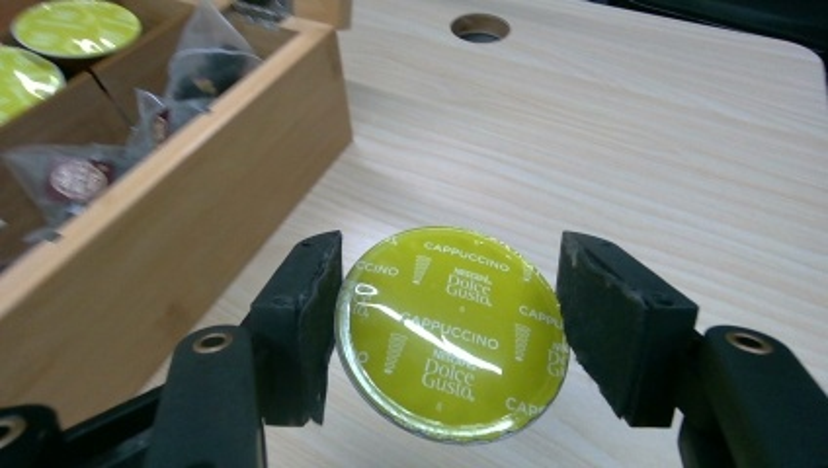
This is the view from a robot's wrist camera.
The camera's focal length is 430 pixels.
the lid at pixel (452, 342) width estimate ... 5.1 cm
